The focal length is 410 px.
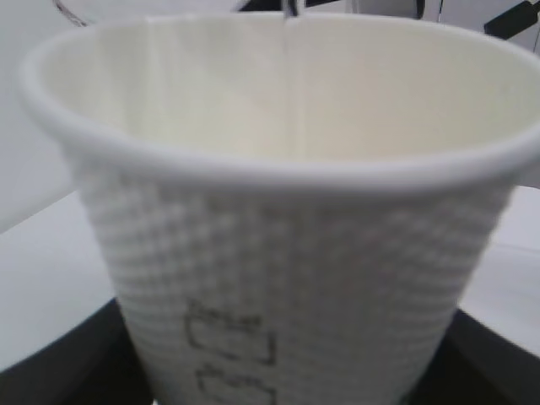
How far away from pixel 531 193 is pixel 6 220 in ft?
2.030

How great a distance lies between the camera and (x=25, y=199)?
49.6cm

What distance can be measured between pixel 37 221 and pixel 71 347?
18.23 inches

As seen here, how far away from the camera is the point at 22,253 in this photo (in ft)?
1.364

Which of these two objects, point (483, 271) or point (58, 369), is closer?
point (58, 369)

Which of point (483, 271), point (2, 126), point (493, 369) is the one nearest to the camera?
point (493, 369)

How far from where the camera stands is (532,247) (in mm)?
411

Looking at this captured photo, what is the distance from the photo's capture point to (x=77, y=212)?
1.600 ft

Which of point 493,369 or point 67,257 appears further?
point 67,257

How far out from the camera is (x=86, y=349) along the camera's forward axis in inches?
2.68

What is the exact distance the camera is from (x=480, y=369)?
63 mm

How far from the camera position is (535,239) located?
42.4 centimetres

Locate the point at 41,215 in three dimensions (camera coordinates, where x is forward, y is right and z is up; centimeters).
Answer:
(48.2, -26.3, -3.1)

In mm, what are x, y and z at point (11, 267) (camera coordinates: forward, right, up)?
(396, -244, -75)

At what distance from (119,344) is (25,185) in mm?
496

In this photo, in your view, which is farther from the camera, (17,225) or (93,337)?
(17,225)

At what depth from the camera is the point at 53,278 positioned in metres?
0.383

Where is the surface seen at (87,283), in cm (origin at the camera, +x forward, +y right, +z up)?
(37.5, -16.4, -8.5)

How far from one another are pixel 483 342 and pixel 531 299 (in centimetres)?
34.1

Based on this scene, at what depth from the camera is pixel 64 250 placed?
0.421m

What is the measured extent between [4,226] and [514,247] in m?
0.543

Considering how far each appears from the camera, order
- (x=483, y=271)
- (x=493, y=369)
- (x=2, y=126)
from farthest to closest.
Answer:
(x=2, y=126)
(x=483, y=271)
(x=493, y=369)
